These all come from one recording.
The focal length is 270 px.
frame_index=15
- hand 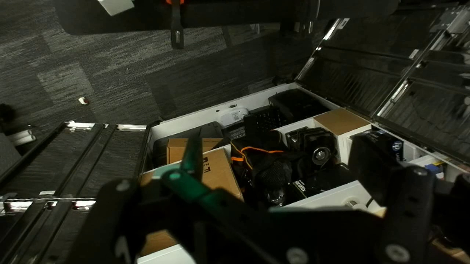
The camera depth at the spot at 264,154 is 0.983 metres.
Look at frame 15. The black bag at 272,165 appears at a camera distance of 0.910 metres.
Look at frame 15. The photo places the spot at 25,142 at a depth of 1.454 metres.
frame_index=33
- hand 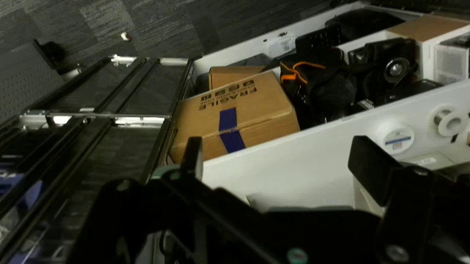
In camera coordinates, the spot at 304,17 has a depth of 1.419 metres.
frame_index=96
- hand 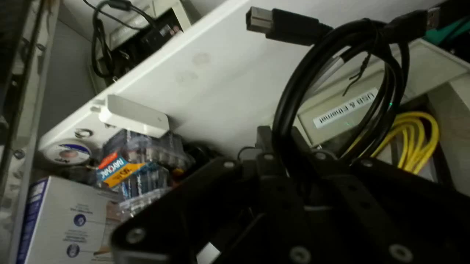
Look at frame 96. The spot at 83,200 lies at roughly 0.312 metres from the camera.
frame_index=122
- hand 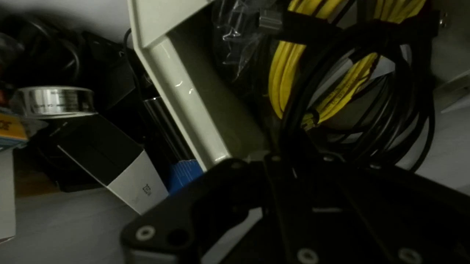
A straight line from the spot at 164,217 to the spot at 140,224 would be 0.007 metres long.
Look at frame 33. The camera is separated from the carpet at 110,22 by 1.408 metres.
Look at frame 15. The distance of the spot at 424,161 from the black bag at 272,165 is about 0.434 metres.
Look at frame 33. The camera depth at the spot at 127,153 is 0.610 metres.
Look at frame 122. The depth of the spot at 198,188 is 0.104 metres.
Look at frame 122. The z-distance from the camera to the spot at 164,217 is 0.088 metres.
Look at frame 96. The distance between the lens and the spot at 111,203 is 0.335 metres.
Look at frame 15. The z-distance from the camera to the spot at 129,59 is 1.454 metres.
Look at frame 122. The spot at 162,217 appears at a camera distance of 0.089 metres.
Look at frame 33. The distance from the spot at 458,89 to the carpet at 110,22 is 1.486 metres.
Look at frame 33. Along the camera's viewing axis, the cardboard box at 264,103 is 0.730 metres out.
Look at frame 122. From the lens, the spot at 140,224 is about 0.085 metres away.
